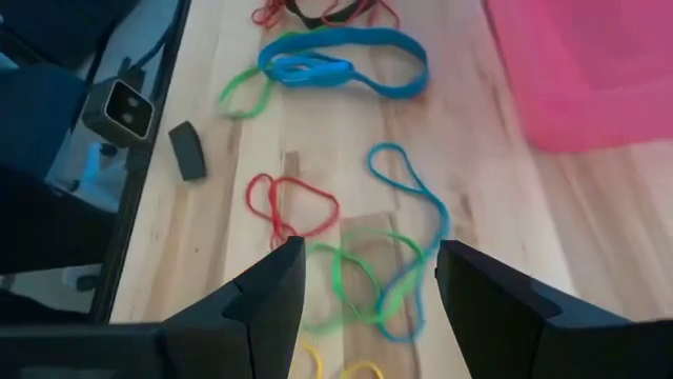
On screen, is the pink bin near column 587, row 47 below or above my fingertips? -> Above.
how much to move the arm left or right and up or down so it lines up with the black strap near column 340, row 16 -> 13 millimetres to the left, 97 millimetres up.
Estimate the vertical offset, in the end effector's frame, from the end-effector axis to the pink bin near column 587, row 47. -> 66 millimetres up.
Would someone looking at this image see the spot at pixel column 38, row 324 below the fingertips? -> Yes.
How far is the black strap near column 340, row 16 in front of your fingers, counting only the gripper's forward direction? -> ~263 millimetres.
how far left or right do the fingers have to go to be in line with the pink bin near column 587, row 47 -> 165 millimetres to the right.
